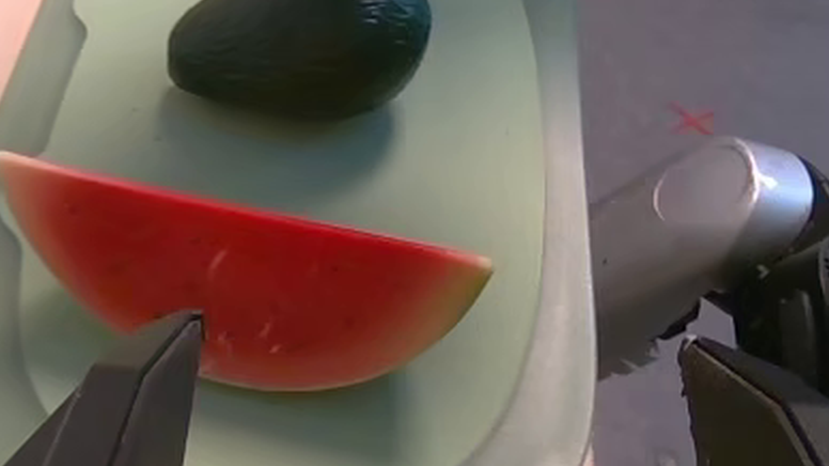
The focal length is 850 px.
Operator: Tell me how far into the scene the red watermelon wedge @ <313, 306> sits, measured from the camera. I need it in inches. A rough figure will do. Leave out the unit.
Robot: 8
